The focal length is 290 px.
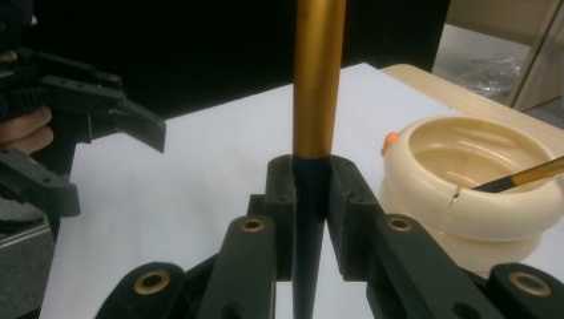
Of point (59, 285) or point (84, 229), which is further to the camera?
point (84, 229)

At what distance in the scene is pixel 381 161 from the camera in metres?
0.331

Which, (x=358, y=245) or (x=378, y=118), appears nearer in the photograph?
(x=358, y=245)

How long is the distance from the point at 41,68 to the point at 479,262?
0.311m

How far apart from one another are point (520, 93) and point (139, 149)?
1707mm

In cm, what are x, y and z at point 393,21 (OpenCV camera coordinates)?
(40.3, -49.8, 104.0)

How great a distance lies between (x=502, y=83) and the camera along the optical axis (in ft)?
5.472

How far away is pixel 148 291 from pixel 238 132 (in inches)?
14.18

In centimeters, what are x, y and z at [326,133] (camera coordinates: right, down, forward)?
(1.3, -0.7, 8.3)

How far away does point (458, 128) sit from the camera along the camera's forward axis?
8.57 inches

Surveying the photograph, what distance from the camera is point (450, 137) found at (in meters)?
0.224

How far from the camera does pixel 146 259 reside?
0.857ft

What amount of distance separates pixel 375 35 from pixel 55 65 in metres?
1.044

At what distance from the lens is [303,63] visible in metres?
0.074

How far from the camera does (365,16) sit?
3.197 feet

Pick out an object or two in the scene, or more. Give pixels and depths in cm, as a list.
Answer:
- brush (318, 85): 7.6 cm

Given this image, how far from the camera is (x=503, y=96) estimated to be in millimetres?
1559

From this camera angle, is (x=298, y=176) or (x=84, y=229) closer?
(x=298, y=176)
